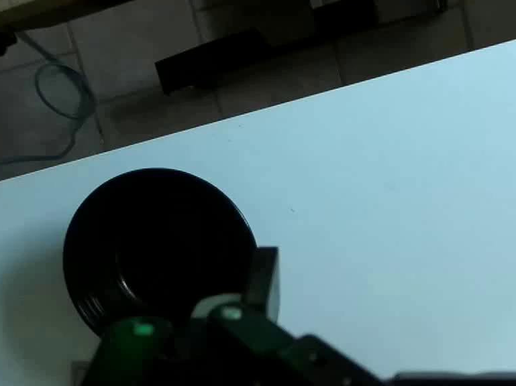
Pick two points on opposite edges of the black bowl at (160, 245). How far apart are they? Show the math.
True size ~ 17.2 cm
Edges: (70, 296), (232, 203)
Size in pixels = sqrt((232 - 70)**2 + (296 - 203)**2) = 187 px
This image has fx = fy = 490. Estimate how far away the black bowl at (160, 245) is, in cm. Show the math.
Distance = focal length * true size / size in pixels = 490 * 17.2 / 187 = 45.1 cm
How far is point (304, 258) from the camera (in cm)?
49.3
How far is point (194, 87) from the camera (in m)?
1.217
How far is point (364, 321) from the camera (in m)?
0.498
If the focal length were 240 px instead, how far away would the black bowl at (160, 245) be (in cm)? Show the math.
Distance = focal length * true size / size in pixels = 240 * 17.2 / 187 = 22.1 cm
